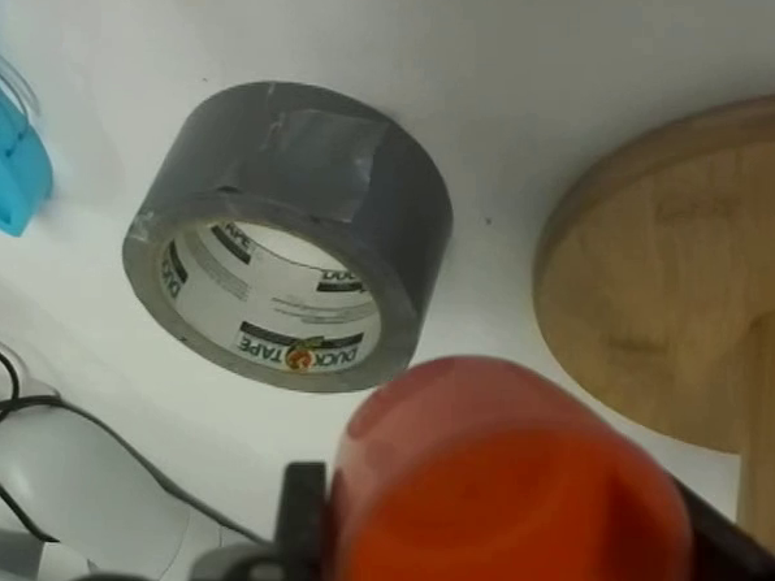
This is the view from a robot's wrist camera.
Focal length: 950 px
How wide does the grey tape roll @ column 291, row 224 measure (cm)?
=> 9.1 cm.
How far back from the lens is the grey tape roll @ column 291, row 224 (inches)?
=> 10.7 in.
